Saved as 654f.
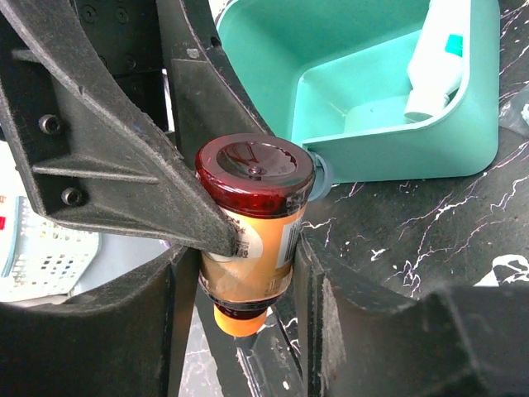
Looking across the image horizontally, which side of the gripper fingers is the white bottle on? right
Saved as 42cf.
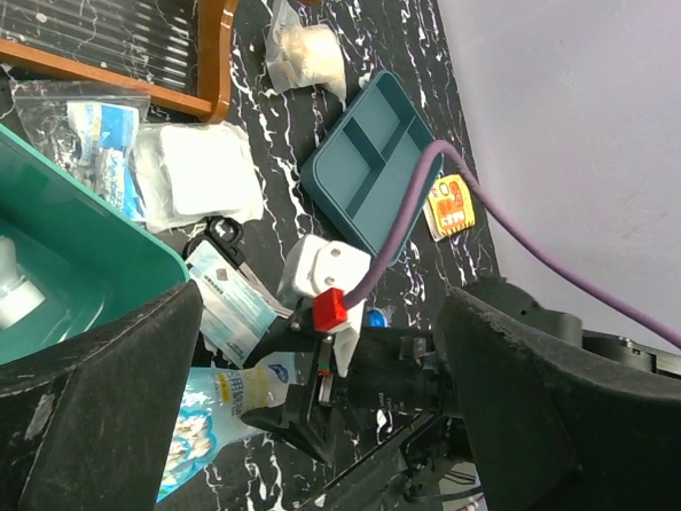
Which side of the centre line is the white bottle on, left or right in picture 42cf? left
